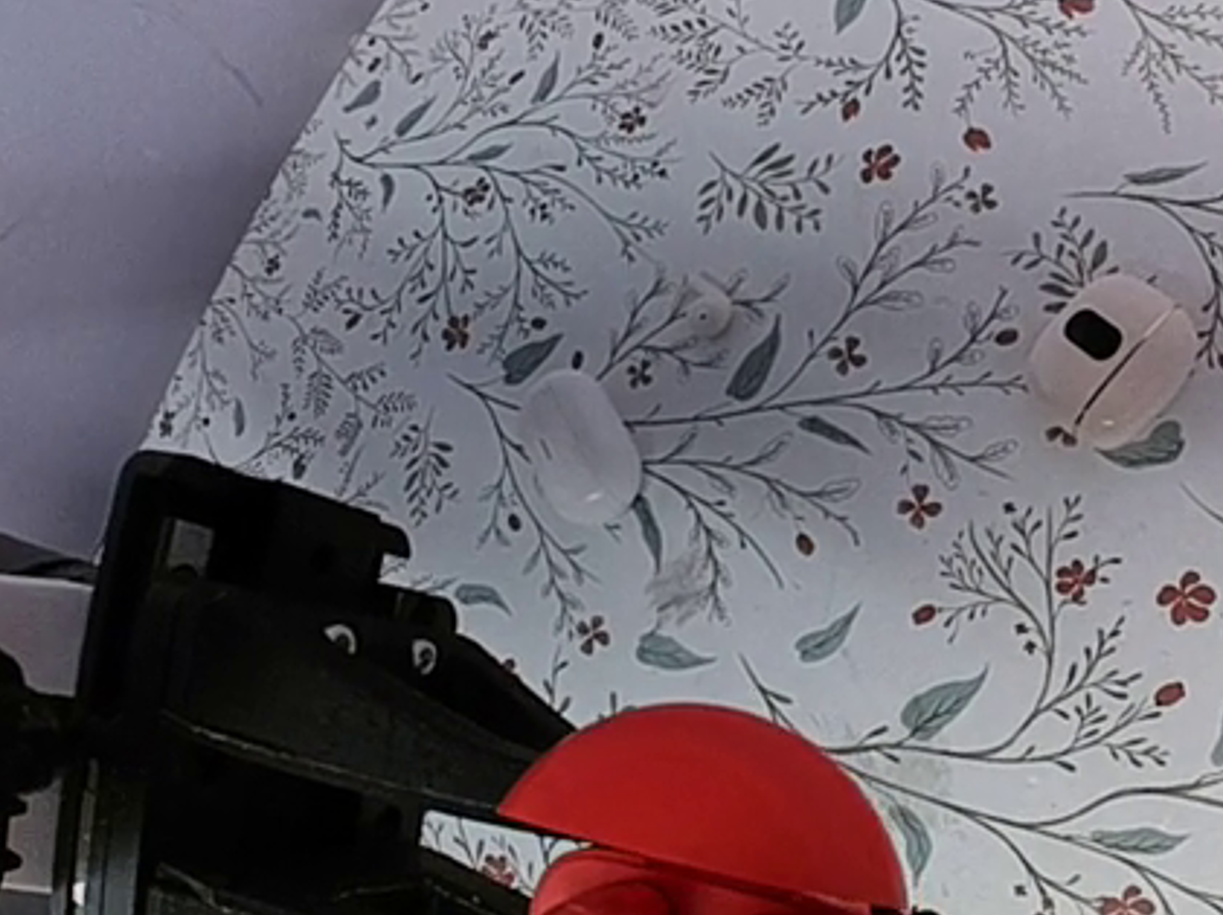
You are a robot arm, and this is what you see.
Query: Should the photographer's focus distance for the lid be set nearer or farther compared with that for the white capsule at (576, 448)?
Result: Nearer
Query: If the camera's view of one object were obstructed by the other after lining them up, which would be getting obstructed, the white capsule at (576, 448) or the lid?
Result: The white capsule
